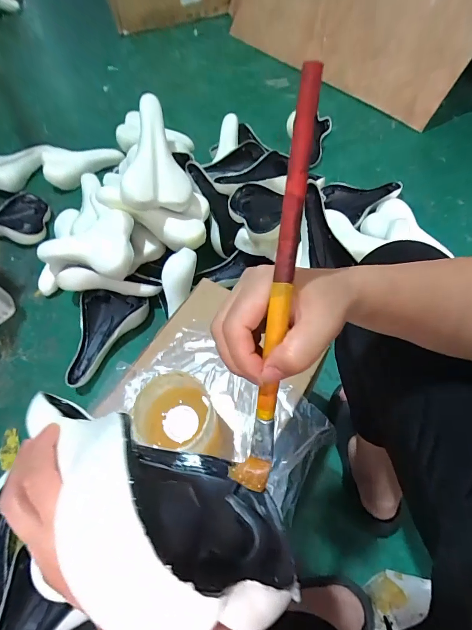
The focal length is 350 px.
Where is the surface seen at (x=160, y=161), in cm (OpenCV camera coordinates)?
(-17.2, -34.9, 78.7)

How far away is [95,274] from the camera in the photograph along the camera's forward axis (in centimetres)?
81.1

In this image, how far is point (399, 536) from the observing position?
60.4cm

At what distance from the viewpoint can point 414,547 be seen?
1.935 ft

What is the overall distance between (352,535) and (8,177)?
1287mm

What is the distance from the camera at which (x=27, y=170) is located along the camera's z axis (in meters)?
1.060

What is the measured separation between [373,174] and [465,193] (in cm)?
27.7

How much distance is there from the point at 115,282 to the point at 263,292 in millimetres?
670

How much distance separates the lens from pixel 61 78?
53.54 inches

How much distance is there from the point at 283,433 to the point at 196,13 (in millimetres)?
1777

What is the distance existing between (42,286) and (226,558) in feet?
2.836

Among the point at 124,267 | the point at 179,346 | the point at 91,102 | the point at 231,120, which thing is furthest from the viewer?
the point at 91,102

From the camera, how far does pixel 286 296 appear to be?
222 millimetres

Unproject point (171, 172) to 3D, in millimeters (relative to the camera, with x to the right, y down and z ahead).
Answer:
(-149, -332, 805)

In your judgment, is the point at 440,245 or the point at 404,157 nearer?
the point at 440,245

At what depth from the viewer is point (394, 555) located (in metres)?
0.586

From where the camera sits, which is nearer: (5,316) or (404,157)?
(5,316)

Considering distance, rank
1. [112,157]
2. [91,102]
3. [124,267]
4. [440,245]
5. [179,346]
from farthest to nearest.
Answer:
1. [91,102]
2. [112,157]
3. [440,245]
4. [124,267]
5. [179,346]

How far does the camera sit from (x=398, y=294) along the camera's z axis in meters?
0.280

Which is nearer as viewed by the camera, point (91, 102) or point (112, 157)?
point (112, 157)

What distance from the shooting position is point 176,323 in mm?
554

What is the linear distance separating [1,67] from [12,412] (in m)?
1.433

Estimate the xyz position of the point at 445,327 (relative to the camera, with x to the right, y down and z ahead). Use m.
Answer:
(0.176, 0.010, 0.292)
